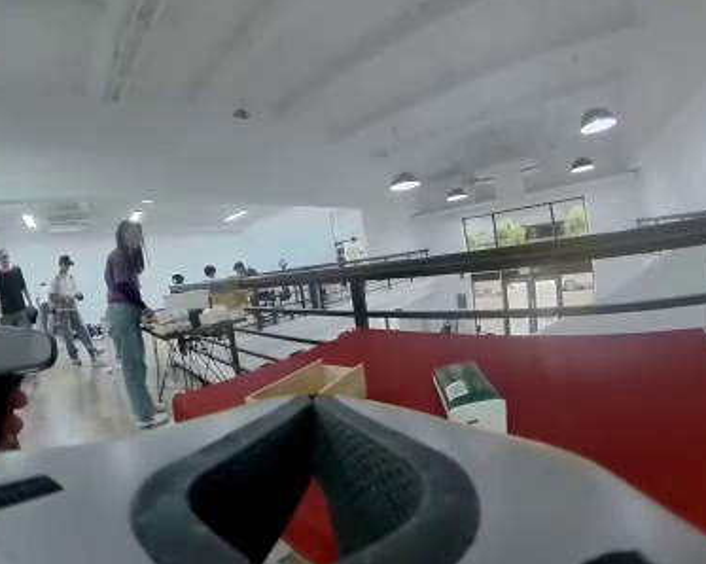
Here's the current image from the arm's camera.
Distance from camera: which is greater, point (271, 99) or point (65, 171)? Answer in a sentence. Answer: Between point (271, 99) and point (65, 171), the object deeper in the scene is point (271, 99).
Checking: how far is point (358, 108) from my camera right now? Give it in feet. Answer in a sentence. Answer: Point (358, 108) lies at roughly 14.7 feet from the camera.
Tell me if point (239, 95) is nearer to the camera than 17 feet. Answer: yes
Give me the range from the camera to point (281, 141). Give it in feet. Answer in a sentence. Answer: In camera coordinates, point (281, 141) has a depth of 15.1 feet.
